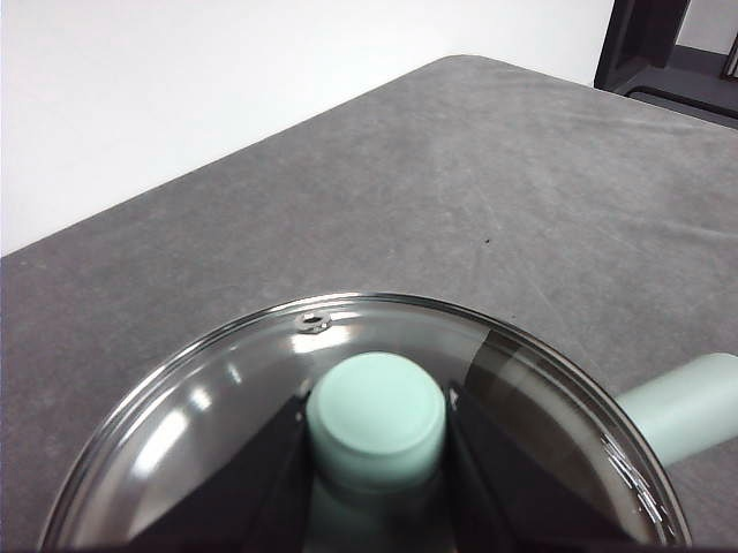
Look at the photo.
Could you figure out which of the spot at pixel (88, 262) and the spot at pixel (503, 379) is farther away? Use a full sentence.
Answer:
In terms of distance to the camera, between the spot at pixel (88, 262) and the spot at pixel (503, 379) the larger belongs to the spot at pixel (88, 262).
Figure out the depth difference between the spot at pixel (713, 251) and the closer mint-green knob at (376, 417)
Use a full sentence. Write 'None' for anything that's not in the picture.
Answer:
How much farther the spot at pixel (713, 251) is than the mint-green knob at (376, 417) from the camera: 33.8 cm.
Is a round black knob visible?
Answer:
no
